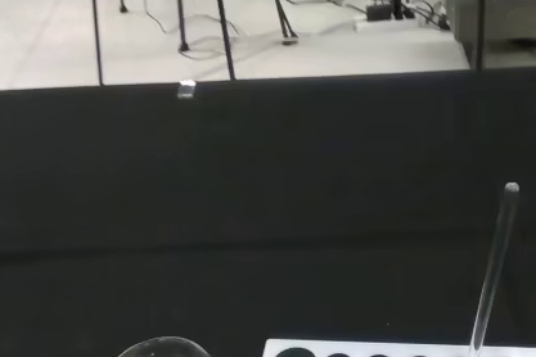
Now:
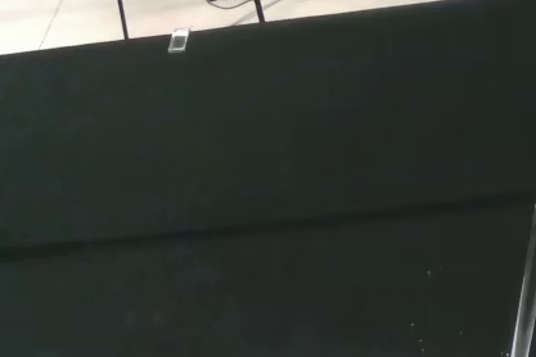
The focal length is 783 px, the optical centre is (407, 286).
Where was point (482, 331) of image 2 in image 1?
[444, 332]
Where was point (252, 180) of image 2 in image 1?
[255, 206]
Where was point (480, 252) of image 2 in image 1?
[443, 272]
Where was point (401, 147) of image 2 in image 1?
[380, 187]
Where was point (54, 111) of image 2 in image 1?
[79, 140]
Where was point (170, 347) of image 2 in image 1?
[189, 334]
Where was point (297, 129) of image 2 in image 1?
[292, 167]
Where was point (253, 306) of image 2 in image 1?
[258, 305]
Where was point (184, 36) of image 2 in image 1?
[191, 85]
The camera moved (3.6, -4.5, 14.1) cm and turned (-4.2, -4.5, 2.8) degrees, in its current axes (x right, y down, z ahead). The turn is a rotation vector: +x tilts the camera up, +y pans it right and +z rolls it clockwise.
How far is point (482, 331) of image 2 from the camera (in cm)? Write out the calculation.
Match in image 1: (444, 332)
Lens distortion: small
With the camera's turn undone = (444, 332) rotated by (4.2, 4.5, -2.8) degrees = (507, 271)
Disparity in y = 271 − 331 = -60 px
Pixels from centre = 271 − 286 = -15 px
Depth = (focal length × move down − pixels from centre × move ahead) ÷ disparity = (783 × (-4.5) − (-15) × 14.1) ÷ (-60) = (-3523.5 − (-211.5)) ÷ (-60) = -3312 ÷ (-60) = 55.2 cm
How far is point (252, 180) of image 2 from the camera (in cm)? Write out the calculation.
Match in image 1: (255, 206)
Lens distortion: small
With the camera's turn undone = (255, 206) rotated by (4.2, 4.5, -2.8) degrees = (312, 155)
Disparity in x = 312 − 252 = 60 px
Pixels from centre = 312 − 407 = -95 px
Depth = (focal length × move right − pixels from centre × move ahead) ÷ disparity = (783 × 3.6 − (-95) × 14.1) ÷ 60 = (2818.8 − (-1339.5)) ÷ 60 = 4158.3 ÷ 60 = 69.3 cm
